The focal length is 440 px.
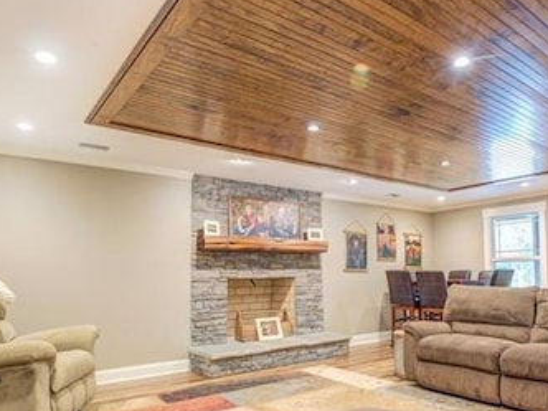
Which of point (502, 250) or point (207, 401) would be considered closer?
point (207, 401)

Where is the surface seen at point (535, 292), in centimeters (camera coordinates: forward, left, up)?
(370, -240, -80)

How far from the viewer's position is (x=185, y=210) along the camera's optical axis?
536 centimetres

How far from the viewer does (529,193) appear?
20.8 ft

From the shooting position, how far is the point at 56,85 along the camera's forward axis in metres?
3.12

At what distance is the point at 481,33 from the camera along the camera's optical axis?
2.27 metres

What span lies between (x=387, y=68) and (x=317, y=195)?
383cm

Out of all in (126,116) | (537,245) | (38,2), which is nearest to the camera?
(38,2)

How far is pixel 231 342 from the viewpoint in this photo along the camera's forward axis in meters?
5.43

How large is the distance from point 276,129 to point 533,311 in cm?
278

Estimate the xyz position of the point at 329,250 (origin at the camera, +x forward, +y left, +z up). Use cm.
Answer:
(647, -85, -68)

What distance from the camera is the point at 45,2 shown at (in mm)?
2250

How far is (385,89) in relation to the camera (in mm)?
3011

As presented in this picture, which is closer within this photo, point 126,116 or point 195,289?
point 126,116

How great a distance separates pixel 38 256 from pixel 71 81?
7.05 feet

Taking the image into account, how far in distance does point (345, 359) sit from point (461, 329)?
1.77 meters

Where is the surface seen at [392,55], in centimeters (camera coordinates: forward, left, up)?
(254, -68, 83)

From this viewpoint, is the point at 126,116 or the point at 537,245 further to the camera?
the point at 537,245

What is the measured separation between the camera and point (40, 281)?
4.47m

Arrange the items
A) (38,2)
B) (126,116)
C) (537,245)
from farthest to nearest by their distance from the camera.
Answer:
(537,245) → (126,116) → (38,2)

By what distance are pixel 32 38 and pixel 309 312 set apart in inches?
180

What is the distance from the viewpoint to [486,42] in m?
2.34

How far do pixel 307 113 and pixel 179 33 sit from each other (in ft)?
4.28
